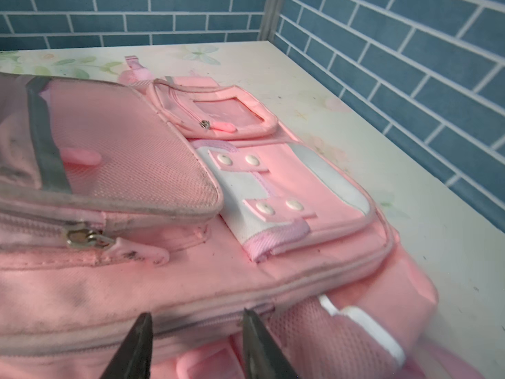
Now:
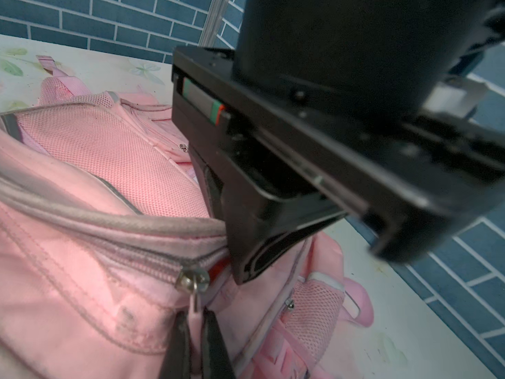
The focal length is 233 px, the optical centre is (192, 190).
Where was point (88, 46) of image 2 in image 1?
[151, 42]
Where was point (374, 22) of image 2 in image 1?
out of view
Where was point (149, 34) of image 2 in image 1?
[207, 16]
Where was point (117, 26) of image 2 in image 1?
[175, 16]
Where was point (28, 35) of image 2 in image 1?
[101, 44]
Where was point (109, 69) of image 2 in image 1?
[165, 59]
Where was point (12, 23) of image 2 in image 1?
[89, 36]
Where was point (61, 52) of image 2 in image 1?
[123, 53]
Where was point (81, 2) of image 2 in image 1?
[140, 1]
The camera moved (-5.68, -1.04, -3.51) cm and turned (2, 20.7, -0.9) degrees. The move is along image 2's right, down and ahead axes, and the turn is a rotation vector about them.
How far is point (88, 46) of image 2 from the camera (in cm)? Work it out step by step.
Same point in image 1: (151, 42)
Lens distortion: small, but non-square pixels can throw off triangulation
Depth ≈ 59.1 cm
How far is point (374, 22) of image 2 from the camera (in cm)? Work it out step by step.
Same point in image 1: out of view, so can't triangulate
Depth ≈ 4.8 cm
